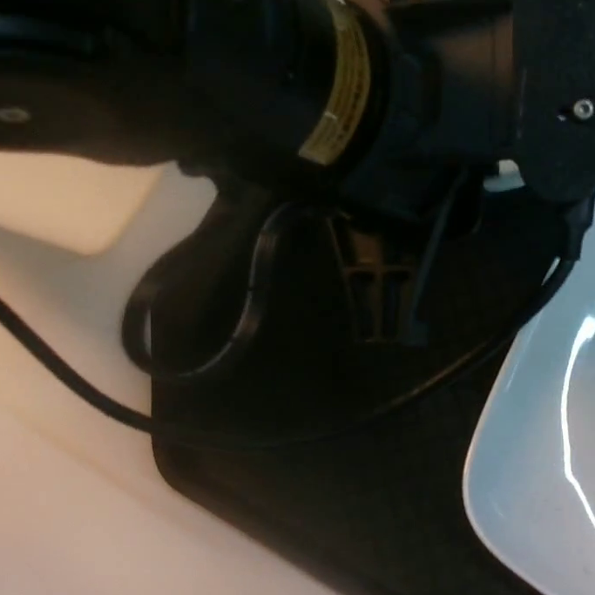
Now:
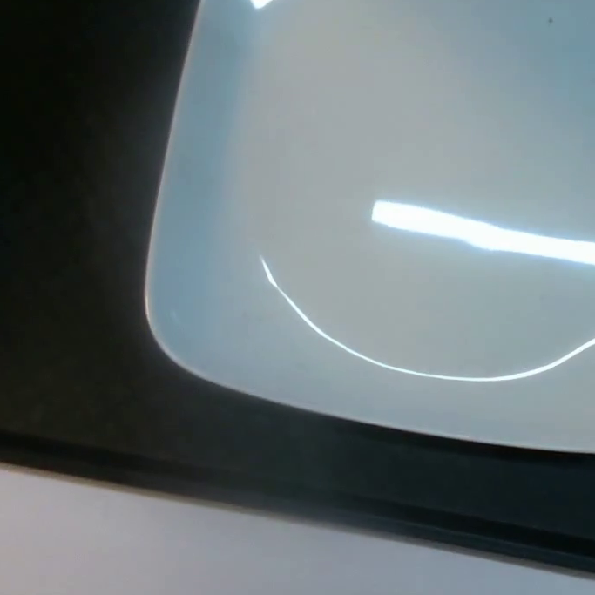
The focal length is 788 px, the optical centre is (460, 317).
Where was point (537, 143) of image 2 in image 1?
out of view
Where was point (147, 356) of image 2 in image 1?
[446, 508]
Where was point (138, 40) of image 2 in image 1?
[520, 223]
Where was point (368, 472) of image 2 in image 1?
out of view
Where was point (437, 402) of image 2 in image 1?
out of view
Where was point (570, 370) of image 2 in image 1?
out of view
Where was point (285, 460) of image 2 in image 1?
out of view
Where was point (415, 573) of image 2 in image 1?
out of view
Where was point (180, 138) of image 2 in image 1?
[533, 320]
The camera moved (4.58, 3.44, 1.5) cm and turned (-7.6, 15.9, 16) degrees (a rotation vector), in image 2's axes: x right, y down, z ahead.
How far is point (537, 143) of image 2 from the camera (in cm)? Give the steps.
Same point in image 1: out of view, so can't triangulate
Depth ≈ 34.8 cm
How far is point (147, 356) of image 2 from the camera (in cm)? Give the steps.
Same point in image 1: (446, 508)
Lens distortion: small
Corrected for the turn = (446, 508) rotated by (7.6, -15.9, -16) degrees = (267, 433)
Disparity in x = 267 - 147 = 120 px
Pixels from centre = 267 - 460 = -193 px
Depth = (focal length · move right - pixels from centre · move ahead) / disparity = (788 · 4.58 - (-193) · 1.5) / 120 = (3609.04 - (-289.5)) / 120 = 3898.54 / 120 = 32.5 cm
